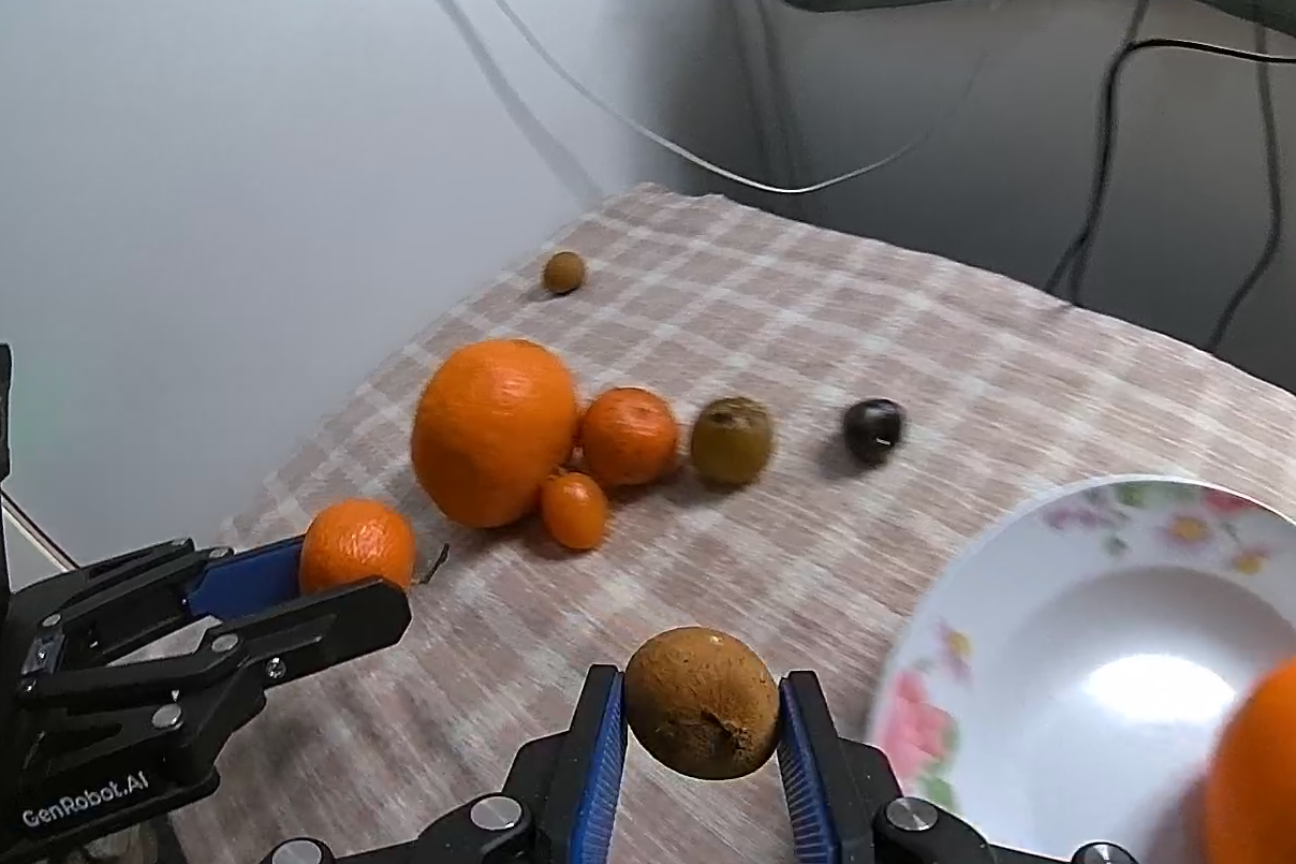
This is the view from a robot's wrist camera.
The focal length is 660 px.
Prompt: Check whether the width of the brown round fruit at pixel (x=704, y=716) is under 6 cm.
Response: yes

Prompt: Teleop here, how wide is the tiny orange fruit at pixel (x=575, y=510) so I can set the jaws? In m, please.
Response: Approximately 0.027 m.

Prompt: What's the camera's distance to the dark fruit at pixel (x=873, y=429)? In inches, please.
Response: Depth: 9.1 in.

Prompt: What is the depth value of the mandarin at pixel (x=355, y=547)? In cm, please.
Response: The mandarin at pixel (x=355, y=547) sits about 15.3 cm away.

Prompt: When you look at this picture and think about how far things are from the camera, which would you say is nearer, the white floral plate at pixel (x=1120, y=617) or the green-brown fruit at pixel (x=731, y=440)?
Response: The nearer one is the white floral plate.

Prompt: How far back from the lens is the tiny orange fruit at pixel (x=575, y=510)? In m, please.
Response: Estimated at 0.239 m.

